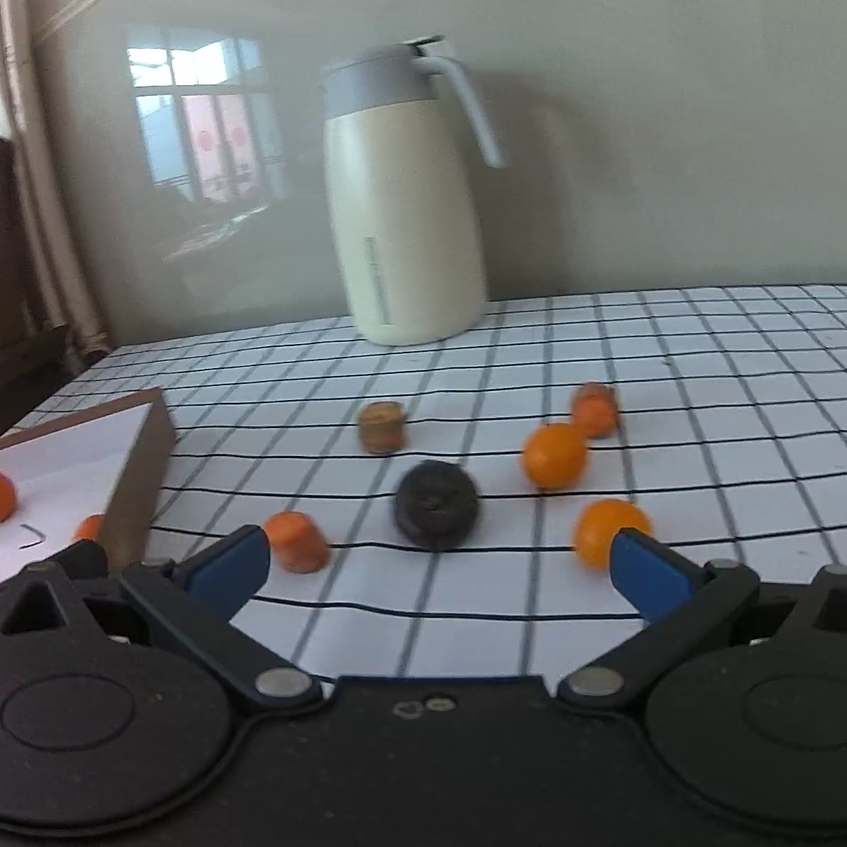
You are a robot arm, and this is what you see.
If this photo were flipped left-to-right, would the dark round fruit at [436, 496] be to the right or left of the smoother orange at [594, 403]?
Right.
If this photo were placed immediately to the right of another photo, would the smoother orange at [594, 403] be closer to the join than to this photo's outer edge?
No.
Right or left: which direction should I push the small orange at [554, 455] to close its gap with the photo's centre line?
Left.
Scanning the photo from right to left, which object comes up first: the small orange at [554, 455] or the cream thermos jug?
The small orange.
If the true camera distance of the dark round fruit at [436, 496] were mistakenly recorded as the distance of the cream thermos jug, would the recorded value for the cream thermos jug be too high or too low?
Too low.
With fake shallow focus locked on the nearest part of the scene, which of the small orange at [554, 455] or the cream thermos jug would look softer?
The cream thermos jug.
